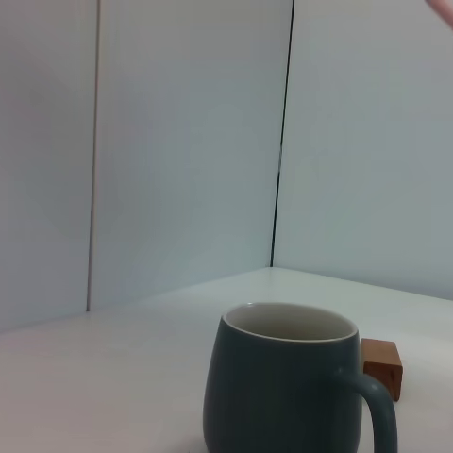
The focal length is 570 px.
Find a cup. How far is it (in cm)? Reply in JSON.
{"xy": [286, 386], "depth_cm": 29.1}
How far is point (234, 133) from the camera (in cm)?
80.2
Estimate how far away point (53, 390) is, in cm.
42.2
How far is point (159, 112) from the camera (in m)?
0.663
